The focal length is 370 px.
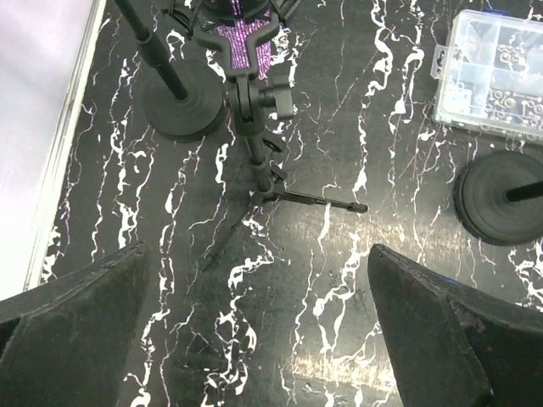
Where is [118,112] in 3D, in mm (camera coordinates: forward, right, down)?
(489, -206, -123)

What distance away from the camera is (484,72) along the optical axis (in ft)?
1.471

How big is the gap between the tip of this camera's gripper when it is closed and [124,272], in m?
0.052

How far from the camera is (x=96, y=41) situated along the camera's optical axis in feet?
1.665

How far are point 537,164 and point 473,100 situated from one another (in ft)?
0.357

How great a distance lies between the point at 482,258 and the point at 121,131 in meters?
0.481

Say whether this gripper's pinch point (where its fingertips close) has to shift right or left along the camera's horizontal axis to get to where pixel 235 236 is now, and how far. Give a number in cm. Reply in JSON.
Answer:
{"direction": "left", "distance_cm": 3.9}

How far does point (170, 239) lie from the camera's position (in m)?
0.459

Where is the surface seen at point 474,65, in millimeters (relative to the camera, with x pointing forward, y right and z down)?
(444, 245, -166)

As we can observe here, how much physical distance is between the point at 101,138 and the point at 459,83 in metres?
0.455

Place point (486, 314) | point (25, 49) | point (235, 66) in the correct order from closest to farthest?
point (486, 314) → point (235, 66) → point (25, 49)

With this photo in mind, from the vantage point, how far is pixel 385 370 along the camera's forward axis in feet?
1.391

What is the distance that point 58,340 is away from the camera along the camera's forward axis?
82mm

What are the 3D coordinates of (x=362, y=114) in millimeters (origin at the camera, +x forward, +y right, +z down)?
(473, 117, -113)

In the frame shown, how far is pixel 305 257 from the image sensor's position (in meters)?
0.448

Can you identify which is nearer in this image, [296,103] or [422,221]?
[422,221]

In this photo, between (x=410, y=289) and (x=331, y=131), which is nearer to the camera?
(x=410, y=289)

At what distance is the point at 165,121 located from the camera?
468 millimetres

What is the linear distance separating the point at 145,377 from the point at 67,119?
0.352 metres

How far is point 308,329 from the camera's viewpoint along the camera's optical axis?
0.435m

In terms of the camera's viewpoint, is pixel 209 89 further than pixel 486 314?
Yes

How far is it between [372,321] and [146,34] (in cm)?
38.9

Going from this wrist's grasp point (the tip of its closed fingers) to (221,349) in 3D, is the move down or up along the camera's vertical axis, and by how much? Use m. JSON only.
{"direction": "down", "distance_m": 0.156}

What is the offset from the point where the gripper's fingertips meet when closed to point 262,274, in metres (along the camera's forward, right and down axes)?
(0.298, -0.005, 0.067)

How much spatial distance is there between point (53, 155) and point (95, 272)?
0.458 meters

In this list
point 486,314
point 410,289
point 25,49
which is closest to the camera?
point 486,314

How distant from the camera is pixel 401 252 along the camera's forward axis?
444mm
